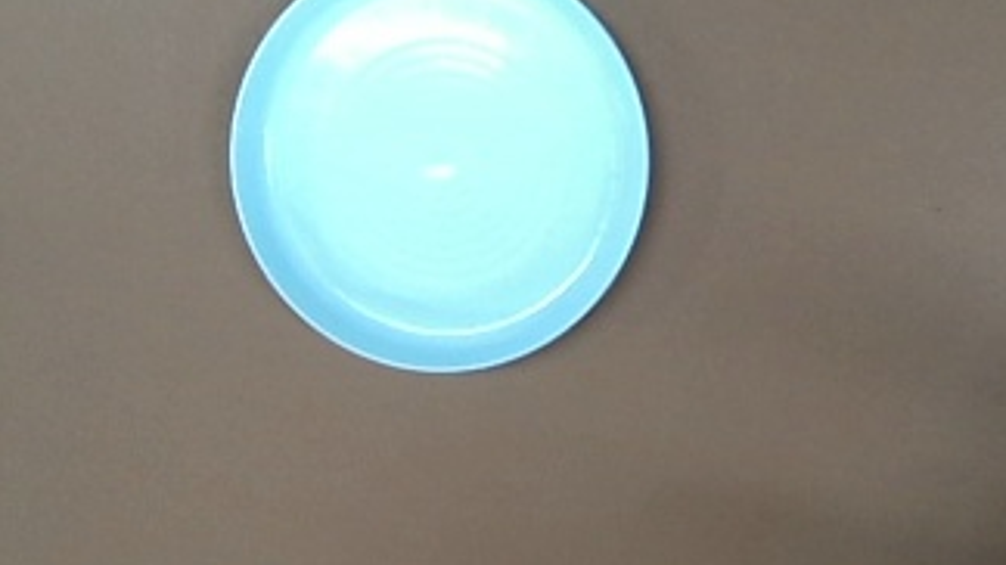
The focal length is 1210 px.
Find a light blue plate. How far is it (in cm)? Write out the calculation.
Position in the image: (439, 141)
Edges: (231, 158), (647, 158)
Apparent size = 647 - 231 = 416 px
Real size ≈ 18.4 cm
Distance = focal length * real size / apparent size = 1210 * 18.4 / 416 = 53.5 cm
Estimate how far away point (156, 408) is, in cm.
57.9
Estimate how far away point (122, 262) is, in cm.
56.6
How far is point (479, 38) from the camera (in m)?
0.528
